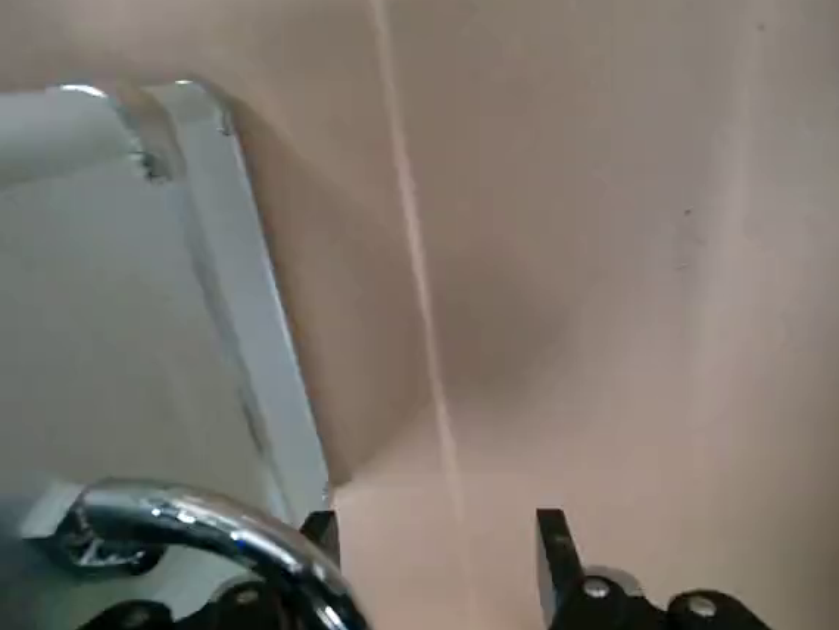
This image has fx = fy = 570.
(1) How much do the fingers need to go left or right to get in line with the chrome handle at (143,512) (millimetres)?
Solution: left: 52 millimetres
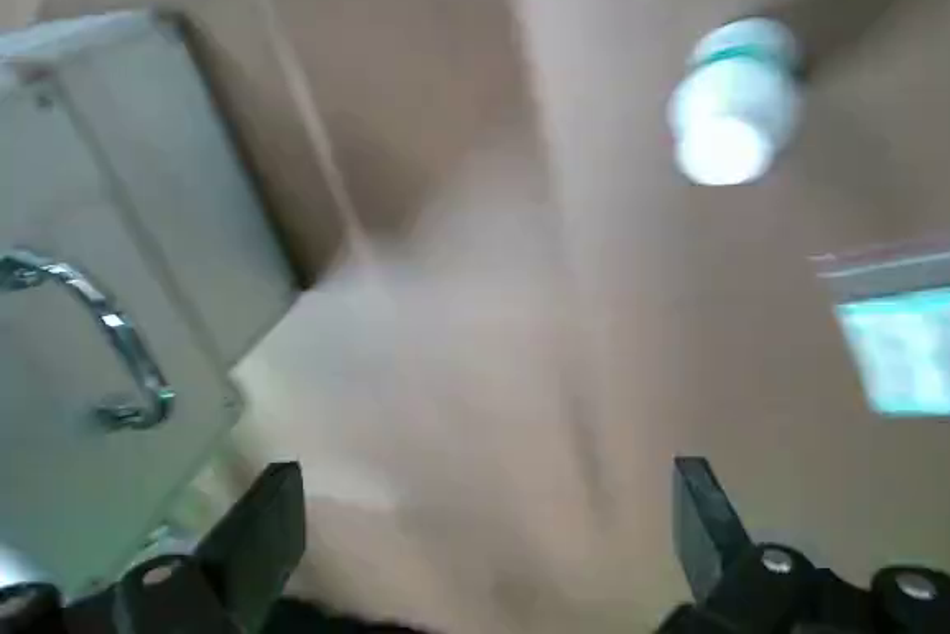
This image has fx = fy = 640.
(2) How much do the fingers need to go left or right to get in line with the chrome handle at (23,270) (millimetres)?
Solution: left: 265 millimetres
